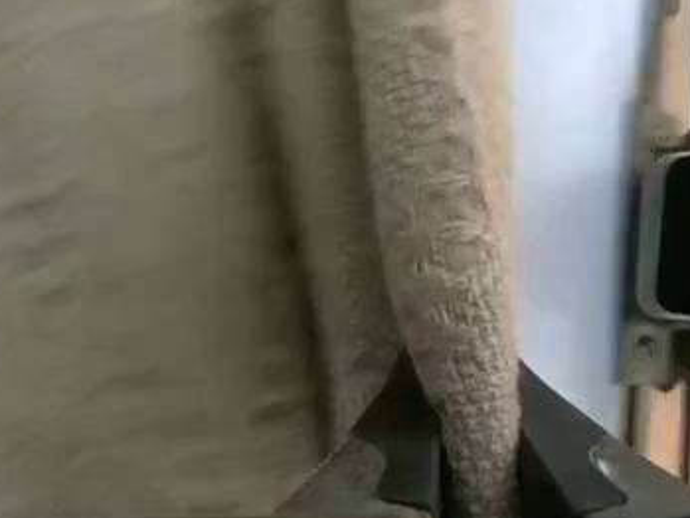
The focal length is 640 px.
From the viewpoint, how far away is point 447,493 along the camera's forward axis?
7.0 cm

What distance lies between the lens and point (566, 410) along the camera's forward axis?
8.1 cm

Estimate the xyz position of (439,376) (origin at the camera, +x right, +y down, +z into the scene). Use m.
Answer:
(0.012, 0.015, 0.078)

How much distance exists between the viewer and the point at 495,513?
0.07m

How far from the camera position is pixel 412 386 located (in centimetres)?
8.9

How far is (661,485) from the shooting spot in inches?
2.38

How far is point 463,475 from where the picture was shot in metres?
0.07

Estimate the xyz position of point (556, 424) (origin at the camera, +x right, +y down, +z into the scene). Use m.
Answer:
(0.026, 0.020, 0.076)

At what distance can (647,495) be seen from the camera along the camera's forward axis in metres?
0.06

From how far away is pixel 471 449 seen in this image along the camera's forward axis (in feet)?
0.25
